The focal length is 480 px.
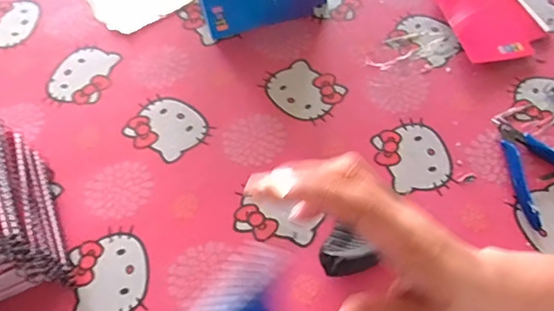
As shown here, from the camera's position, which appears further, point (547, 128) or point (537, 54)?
point (537, 54)

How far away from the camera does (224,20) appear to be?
580 mm

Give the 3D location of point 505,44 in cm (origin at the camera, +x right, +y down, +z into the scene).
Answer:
(26.4, -12.8, 55.0)

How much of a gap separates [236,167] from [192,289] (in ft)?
0.428

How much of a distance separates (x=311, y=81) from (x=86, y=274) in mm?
306

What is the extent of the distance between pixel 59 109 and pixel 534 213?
51.0 centimetres

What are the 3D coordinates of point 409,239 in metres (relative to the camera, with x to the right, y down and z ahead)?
(0.061, 0.038, 0.216)

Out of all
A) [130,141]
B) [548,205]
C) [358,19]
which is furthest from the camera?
[358,19]

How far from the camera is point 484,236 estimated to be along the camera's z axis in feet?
1.477

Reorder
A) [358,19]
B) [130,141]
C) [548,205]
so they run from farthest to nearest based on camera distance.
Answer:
[358,19], [130,141], [548,205]

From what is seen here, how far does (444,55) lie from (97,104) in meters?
0.400

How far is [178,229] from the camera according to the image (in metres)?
0.471

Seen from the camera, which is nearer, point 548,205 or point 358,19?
point 548,205

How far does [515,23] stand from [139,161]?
1.507 ft

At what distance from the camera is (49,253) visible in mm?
426

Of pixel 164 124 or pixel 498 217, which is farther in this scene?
pixel 164 124

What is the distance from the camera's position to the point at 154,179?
50.1 centimetres

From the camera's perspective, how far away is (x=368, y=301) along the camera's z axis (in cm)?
22.1

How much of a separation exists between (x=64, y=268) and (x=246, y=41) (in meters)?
0.321

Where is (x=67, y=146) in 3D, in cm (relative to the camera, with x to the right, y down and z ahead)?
(-22.1, -0.9, 52.3)

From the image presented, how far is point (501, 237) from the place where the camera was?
17.69 inches

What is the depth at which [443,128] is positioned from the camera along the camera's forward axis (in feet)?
1.663

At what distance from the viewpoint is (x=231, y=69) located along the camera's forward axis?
571 mm
